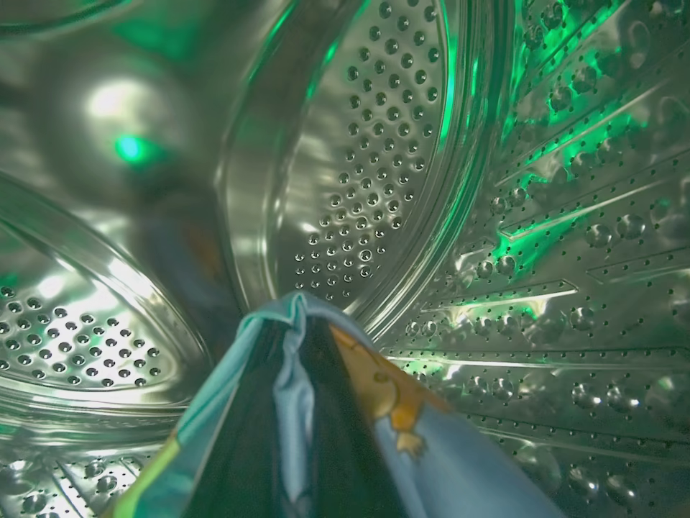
**Question:** Estimate how far from the lens the drum located at <361, 144> is.
**Answer:** 0.274m.

**Question:** Is it the point at <15, 370> or the point at <637, 349> that's farther from the camera?
**Answer:** The point at <15, 370>.

**Question:** Depth reading at the point at <29, 438>?
**Answer:** 0.248m.

